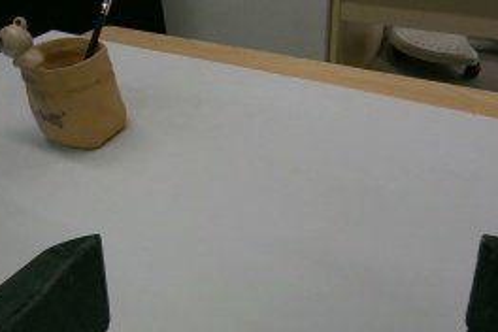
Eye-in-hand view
### Any idea how wide the tan sack-shaped pot at pixel column 76, row 106 is?
7.8 cm

### Could you estimate how far the tan sack-shaped pot at pixel column 76, row 106 is from the camera?
34.6 cm

